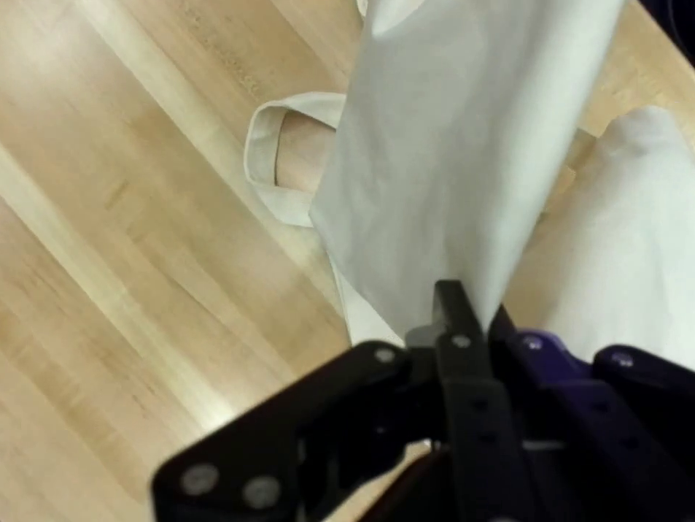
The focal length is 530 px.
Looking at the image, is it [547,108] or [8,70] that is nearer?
[547,108]

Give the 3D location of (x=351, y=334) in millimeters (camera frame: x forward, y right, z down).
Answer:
(376, 3, 51)

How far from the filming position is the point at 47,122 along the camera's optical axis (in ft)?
1.279

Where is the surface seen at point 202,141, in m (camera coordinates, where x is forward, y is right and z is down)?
(0.379, -0.101, -0.084)

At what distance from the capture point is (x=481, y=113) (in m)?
0.154

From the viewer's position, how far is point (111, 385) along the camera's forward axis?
403 mm

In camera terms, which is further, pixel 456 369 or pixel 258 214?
pixel 258 214

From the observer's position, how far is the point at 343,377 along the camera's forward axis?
109 mm

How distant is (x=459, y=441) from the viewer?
0.279ft

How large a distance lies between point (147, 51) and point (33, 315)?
20.8 centimetres

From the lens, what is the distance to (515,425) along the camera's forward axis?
9.0 centimetres

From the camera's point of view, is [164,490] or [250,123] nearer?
[164,490]

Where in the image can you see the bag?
[444, 144]

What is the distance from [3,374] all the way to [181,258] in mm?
163

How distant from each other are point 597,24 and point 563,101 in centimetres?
1.8

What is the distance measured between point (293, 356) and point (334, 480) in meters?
0.285

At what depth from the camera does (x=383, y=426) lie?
121mm

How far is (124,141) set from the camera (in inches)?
15.16
